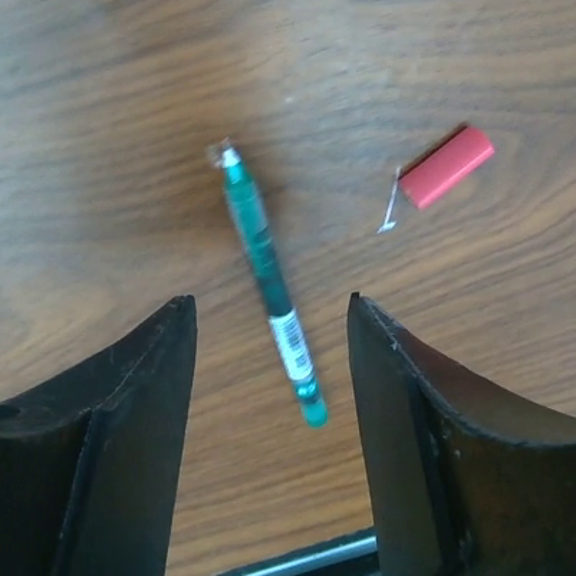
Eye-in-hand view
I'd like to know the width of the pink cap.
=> Around 1.2cm, I'd say.
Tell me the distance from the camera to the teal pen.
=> Looks like 17.3cm.
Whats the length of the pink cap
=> Best guess, 3.1cm.
